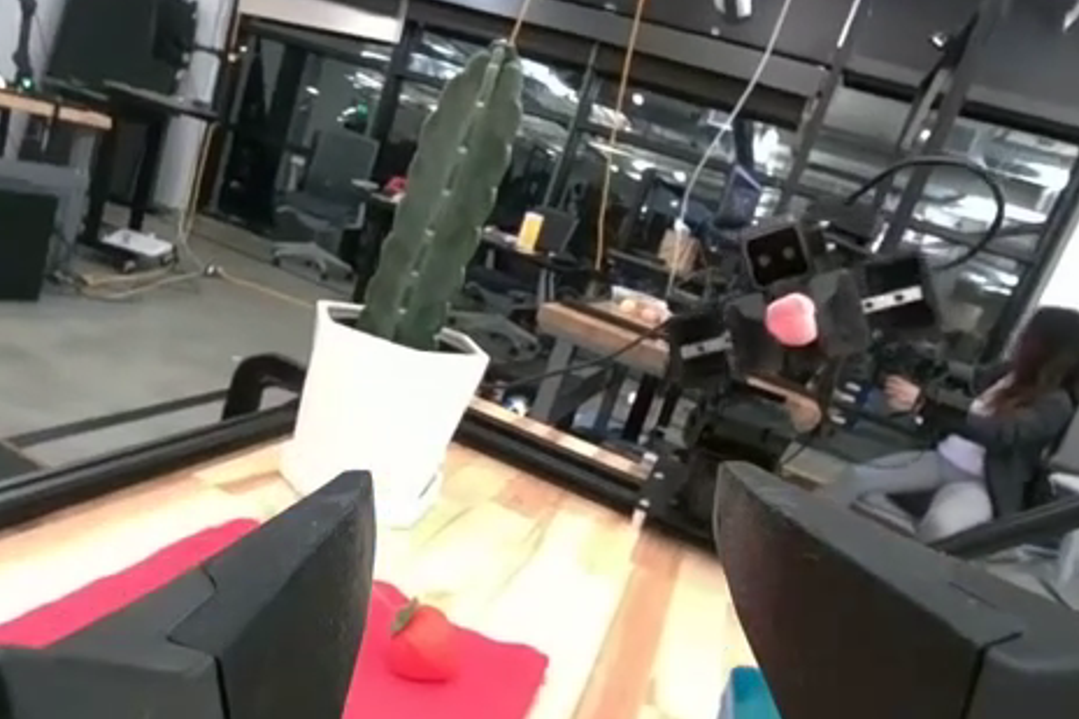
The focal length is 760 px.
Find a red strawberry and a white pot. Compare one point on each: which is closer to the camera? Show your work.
Red strawberry: pixel (422, 643), depth ≈ 40.7 cm
White pot: pixel (384, 399), depth ≈ 54.5 cm
Depths: 40.7 < 54.5
Answer: red strawberry
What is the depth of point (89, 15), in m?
3.562
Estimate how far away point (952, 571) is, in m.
0.072
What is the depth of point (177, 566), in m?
0.447
